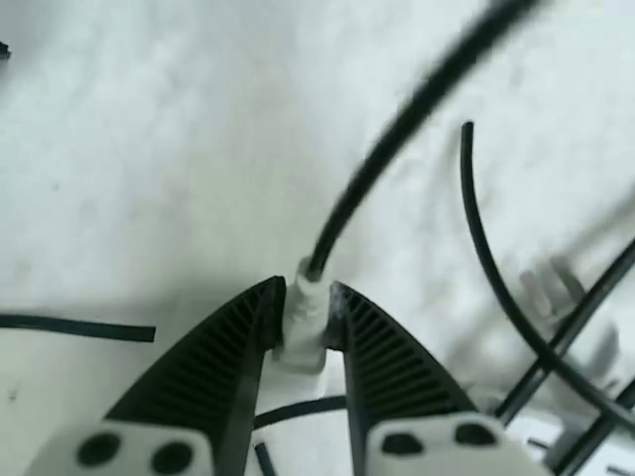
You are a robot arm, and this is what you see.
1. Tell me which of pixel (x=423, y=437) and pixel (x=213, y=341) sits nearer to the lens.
pixel (x=423, y=437)
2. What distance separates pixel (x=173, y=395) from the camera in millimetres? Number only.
87
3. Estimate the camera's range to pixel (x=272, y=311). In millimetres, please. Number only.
121
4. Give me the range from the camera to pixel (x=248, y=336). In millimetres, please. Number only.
106
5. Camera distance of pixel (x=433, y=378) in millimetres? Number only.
94
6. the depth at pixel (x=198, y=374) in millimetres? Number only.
93
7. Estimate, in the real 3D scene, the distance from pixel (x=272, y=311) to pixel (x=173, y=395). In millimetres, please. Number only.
38
